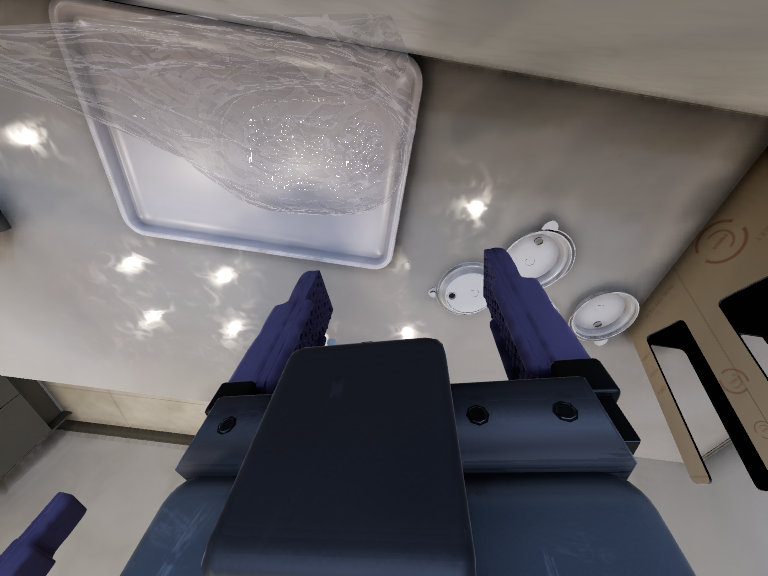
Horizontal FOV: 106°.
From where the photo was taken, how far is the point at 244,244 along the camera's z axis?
1.366 ft

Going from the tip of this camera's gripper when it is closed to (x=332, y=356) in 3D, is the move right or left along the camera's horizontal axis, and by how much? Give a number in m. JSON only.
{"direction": "left", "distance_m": 0.020}

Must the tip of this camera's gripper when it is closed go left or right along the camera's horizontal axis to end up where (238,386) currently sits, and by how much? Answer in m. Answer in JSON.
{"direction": "left", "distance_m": 0.057}

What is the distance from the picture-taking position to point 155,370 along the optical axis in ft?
1.973

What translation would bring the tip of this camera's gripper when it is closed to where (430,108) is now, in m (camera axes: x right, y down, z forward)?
(0.043, -0.199, 0.169)

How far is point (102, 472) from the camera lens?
208.0 cm

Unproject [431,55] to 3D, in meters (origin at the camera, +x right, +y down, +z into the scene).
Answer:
(0.047, -0.232, 0.290)

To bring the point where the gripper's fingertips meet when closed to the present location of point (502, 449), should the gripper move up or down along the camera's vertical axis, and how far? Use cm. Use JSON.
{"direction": "down", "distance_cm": 3.5}

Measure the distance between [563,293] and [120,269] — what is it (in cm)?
70.4

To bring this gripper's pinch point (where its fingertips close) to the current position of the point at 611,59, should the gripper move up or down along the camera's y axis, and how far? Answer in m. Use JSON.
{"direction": "up", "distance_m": 0.143}

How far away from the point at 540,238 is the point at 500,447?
41.0cm

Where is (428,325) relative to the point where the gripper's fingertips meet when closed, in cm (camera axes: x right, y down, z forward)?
(6.7, 6.8, 34.2)

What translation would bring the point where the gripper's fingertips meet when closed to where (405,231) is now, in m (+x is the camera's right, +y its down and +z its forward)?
(0.020, -0.076, 0.250)

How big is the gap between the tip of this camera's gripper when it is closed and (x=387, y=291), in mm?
308

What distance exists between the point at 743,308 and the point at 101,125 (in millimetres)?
839

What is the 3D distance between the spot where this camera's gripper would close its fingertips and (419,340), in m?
0.104

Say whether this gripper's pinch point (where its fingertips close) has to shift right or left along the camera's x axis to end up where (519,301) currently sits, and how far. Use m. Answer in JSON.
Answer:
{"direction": "right", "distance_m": 0.040}

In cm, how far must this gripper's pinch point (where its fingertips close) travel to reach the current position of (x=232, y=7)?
25.5

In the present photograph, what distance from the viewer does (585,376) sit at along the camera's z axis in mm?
76

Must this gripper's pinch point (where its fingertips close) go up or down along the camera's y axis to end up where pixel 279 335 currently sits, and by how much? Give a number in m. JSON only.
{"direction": "down", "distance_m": 0.022}
